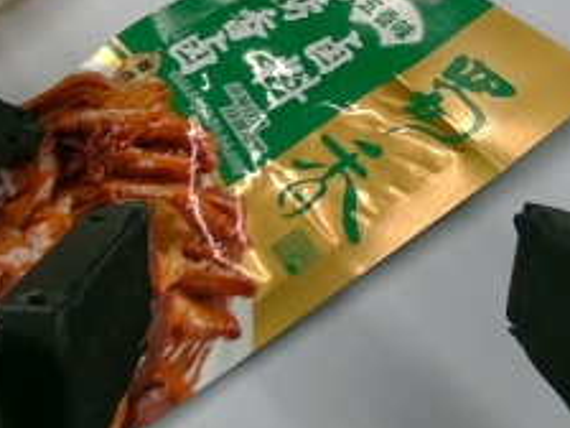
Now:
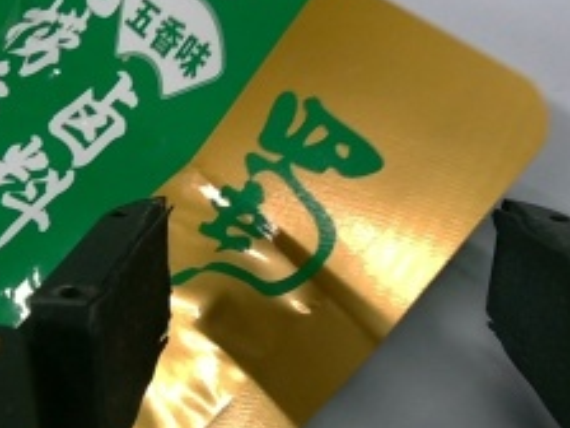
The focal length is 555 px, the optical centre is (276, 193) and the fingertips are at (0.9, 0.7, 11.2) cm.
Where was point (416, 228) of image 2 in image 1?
[530, 122]
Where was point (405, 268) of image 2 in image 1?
[519, 141]
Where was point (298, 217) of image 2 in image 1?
[463, 110]
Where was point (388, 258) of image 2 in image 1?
[511, 134]
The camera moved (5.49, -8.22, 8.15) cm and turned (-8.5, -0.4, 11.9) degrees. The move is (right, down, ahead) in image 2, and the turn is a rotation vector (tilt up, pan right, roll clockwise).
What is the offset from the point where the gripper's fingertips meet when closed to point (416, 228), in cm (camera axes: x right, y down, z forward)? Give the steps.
Match in image 1: (530, 122)
Lens distortion: small
Without the rotation = (530, 122) rotated by (8.5, 0.4, -11.9) degrees = (515, -18)
Parallax in y = -18 − 228 = -246 px
Pixels from centre = -18 − 193 = -211 px
Depth = (focal length × move down − pixels from centre × move ahead) ÷ parallax = (555 × (-8.22) − (-211) × 8.15) ÷ (-246) = (-4562.1 − (-1719.65)) ÷ (-246) = -2842.45 ÷ (-246) = 11.6 cm
Right of the camera = (x − centre x) × depth ÷ focal length = (416 − 276) × 11.6 ÷ 555 = 2.9 cm
Down from the camera = (y − centre y) × depth ÷ focal length = (228 − 193) × 11.6 ÷ 555 = 0.7 cm
Offset = (right, down, depth) − fingertips = (2.9, 0.7, 11.6) − (0.9, 0.7, 11.2) = (2.0, 0.0, 0.4) cm
Would closing now pinch that exact spot? maybe
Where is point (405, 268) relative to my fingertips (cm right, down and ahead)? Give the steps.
Match in image 1: (519, 141)
Lens distortion: small
Without the rotation = (519, 141) rotated by (8.5, 0.4, -11.9) degrees = (506, 5)
Parallax in y = 5 − 268 = -263 px
Pixels from centre = 5 − 193 = -188 px
Depth = (focal length × move down − pixels from centre × move ahead) ÷ parallax = (555 × (-8.22) − (-188) × 8.15) ÷ (-263) = (-4562.1 − (-1532.2)) ÷ (-263) = -3029.9 ÷ (-263) = 11.5 cm
Right of the camera = (x − centre x) × depth ÷ focal length = (405 − 276) × 11.5 ÷ 555 = 2.7 cm
Down from the camera = (y − centre y) × depth ÷ focal length = (268 − 193) × 11.5 ÷ 555 = 1.6 cm
Offset = (right, down, depth) − fingertips = (2.7, 1.6, 11.5) − (0.9, 0.7, 11.2) = (1.8, 0.9, 0.3) cm
Would closing now pinch that exact spot? yes
